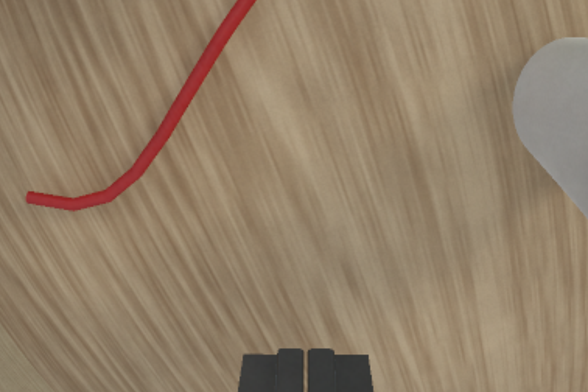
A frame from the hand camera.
Query: To grab the point at (192, 293), do I steer left or right?
Result: left
Query: How far to go forward till I'm level with the point at (357, 352), in cm? Leave out the unit.
Result: 6.4
Query: Before approaching the point at (125, 383), how far must I move horizontally and vertically to be lined up, in cm? Leave out the unit. Use signs: + is right and up.
Result: -8.9, -7.7
